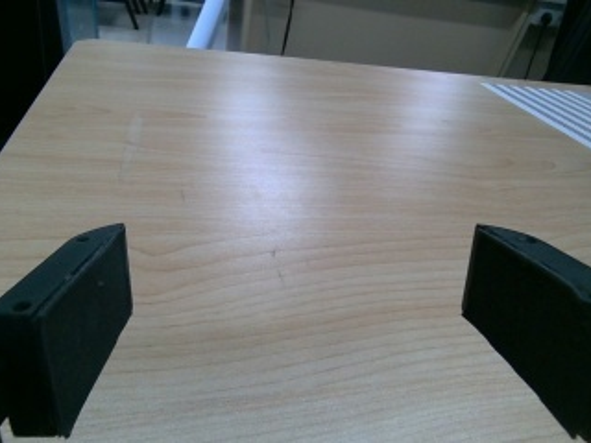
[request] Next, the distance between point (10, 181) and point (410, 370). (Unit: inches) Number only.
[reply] 8.7
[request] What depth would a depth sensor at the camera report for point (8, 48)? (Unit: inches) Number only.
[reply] 41.9
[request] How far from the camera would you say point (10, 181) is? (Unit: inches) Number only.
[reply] 8.0
